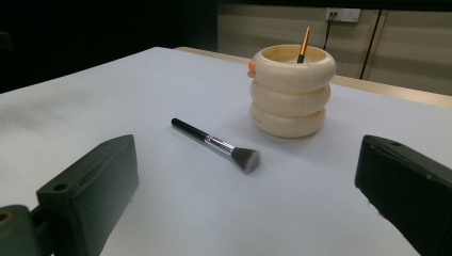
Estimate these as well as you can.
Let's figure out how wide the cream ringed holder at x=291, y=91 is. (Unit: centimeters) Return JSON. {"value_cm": 9}
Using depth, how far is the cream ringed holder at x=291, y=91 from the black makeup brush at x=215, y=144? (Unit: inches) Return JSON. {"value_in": 4}
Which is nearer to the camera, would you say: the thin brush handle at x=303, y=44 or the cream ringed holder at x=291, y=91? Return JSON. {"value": "cream ringed holder"}
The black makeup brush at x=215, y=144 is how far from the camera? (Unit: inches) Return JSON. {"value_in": 11}
